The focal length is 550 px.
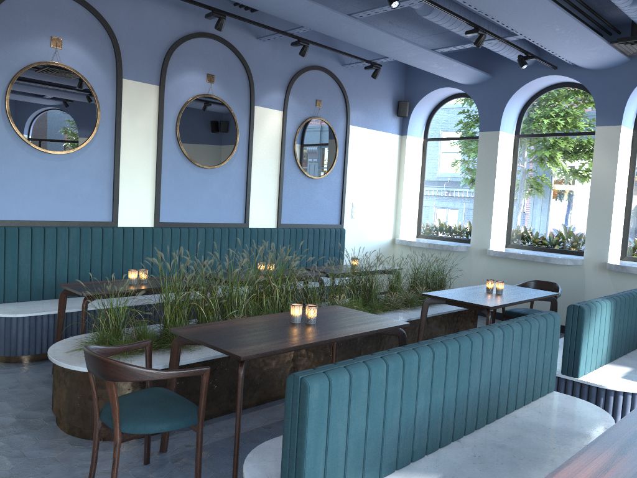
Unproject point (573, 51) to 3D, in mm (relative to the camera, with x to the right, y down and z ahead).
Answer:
(2851, -2099, 6174)

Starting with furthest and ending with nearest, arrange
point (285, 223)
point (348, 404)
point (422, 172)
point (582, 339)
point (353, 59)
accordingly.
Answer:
point (422, 172) > point (353, 59) > point (285, 223) > point (582, 339) > point (348, 404)

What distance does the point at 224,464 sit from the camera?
10.5ft

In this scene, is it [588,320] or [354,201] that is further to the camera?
[354,201]

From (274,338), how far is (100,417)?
3.24ft

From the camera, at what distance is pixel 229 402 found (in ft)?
12.8

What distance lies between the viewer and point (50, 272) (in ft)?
17.3

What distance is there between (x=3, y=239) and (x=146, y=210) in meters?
1.45

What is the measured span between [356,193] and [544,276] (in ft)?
9.52

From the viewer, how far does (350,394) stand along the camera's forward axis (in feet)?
6.72

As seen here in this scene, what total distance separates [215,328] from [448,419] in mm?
1461

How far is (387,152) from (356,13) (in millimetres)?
3386

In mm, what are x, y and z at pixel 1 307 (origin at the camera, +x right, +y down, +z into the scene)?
(-2786, 604, 4849)

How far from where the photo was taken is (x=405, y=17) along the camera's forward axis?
692cm

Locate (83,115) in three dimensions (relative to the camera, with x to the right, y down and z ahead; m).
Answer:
(-2.31, -1.21, 5.42)

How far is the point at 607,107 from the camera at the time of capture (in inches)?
270

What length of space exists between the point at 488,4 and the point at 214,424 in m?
4.19

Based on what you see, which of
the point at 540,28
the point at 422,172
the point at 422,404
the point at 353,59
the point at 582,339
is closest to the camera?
the point at 422,404

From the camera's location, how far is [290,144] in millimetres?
7379

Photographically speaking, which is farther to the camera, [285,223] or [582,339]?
[285,223]

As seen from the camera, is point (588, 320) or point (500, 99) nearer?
point (588, 320)

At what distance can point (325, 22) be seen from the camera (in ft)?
18.8

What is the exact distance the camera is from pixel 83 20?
5.35m
